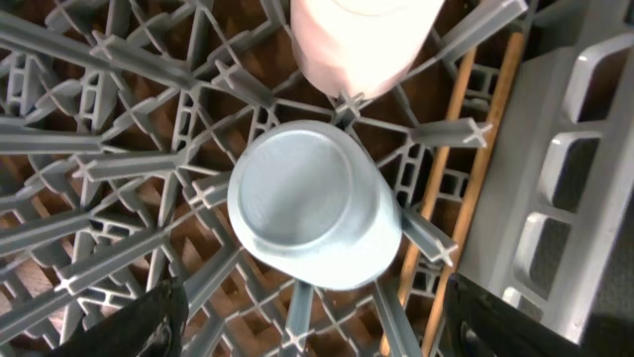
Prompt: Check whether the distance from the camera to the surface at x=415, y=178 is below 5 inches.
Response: no

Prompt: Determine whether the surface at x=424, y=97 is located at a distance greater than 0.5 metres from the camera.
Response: no

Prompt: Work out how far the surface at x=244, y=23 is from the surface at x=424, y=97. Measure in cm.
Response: approx. 13.1 centimetres

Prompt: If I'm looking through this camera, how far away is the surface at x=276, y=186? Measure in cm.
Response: approx. 11.8 centimetres

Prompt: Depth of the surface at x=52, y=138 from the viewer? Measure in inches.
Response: approx. 7.0 inches

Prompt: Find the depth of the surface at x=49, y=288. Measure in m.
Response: approx. 0.238 metres

